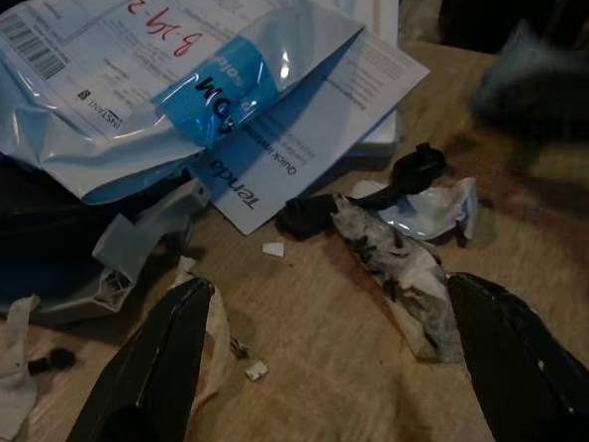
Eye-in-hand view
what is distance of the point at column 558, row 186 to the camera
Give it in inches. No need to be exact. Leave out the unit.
9
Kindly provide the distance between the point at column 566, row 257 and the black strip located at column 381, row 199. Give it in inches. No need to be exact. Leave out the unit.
3
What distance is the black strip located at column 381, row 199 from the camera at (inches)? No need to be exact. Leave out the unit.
8
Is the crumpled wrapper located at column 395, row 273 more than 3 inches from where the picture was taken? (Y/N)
Y
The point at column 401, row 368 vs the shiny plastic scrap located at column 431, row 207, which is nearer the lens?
point at column 401, row 368
